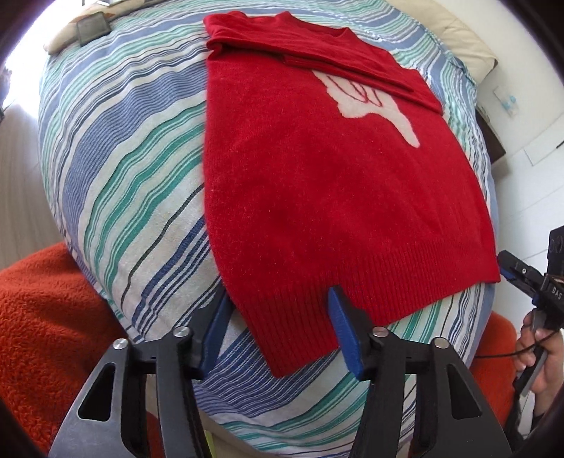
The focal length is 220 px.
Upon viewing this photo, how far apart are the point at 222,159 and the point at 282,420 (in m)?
0.177

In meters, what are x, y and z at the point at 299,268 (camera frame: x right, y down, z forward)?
(0.011, 0.019, 0.115)

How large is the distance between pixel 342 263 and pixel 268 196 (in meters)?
0.058

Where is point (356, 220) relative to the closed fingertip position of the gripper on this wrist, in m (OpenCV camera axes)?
(0.050, -0.044, 0.005)

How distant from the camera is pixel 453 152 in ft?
0.712

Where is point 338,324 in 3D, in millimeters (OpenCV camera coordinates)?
(28, 42, 93)

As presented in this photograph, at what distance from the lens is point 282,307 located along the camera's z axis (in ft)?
0.354

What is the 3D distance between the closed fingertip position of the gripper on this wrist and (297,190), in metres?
0.063

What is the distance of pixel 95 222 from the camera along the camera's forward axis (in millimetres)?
113

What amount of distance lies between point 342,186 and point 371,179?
30mm

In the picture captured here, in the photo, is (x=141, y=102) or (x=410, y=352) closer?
(x=410, y=352)

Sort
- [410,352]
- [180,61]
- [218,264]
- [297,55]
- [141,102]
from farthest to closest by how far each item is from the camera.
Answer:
[297,55]
[180,61]
[141,102]
[218,264]
[410,352]

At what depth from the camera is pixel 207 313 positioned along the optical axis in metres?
0.086

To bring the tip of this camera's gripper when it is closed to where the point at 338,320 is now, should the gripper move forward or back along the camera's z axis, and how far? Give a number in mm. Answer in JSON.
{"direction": "back", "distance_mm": 36}

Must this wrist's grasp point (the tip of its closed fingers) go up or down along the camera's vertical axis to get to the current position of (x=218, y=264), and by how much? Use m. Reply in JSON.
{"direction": "up", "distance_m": 0.019}

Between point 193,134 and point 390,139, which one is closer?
point 193,134

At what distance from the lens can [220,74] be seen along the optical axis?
15.2 cm

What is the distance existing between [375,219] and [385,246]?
20mm

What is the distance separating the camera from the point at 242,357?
0.347 ft

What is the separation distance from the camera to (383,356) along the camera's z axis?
6.0cm

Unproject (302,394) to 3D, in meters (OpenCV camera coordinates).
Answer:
(0.014, 0.098, 0.106)

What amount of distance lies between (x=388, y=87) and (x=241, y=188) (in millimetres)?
276

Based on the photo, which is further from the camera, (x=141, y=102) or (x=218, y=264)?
(x=141, y=102)

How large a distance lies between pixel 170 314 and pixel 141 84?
199mm

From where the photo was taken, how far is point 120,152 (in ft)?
0.386

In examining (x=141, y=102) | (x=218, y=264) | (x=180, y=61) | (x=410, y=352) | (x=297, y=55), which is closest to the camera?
(x=410, y=352)

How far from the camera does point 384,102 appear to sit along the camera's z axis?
21.1 centimetres
